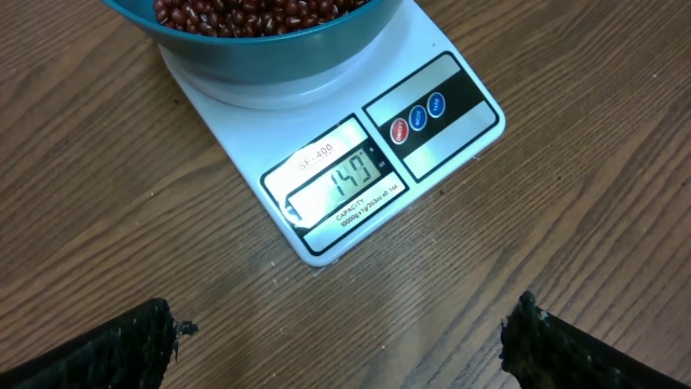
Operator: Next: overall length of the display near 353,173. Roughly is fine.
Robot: 52 millimetres
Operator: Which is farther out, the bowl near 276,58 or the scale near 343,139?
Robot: The scale
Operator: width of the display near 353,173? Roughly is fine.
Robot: 20 millimetres
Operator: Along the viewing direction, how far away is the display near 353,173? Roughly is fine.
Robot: 204 millimetres
